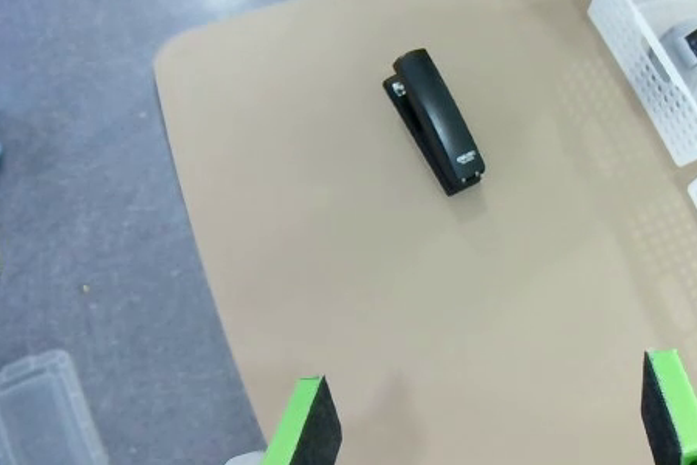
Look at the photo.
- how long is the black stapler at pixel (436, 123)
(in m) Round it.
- Approx. 0.12 meters
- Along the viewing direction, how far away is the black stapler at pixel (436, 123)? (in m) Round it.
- Approx. 0.43 meters
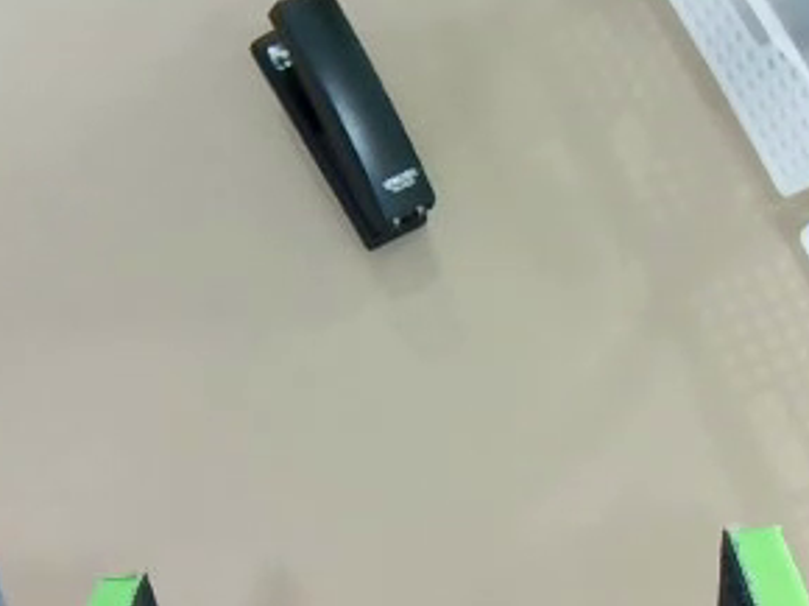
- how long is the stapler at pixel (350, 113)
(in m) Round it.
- Approx. 0.12 meters
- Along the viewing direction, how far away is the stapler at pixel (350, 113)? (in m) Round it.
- Approx. 0.43 meters
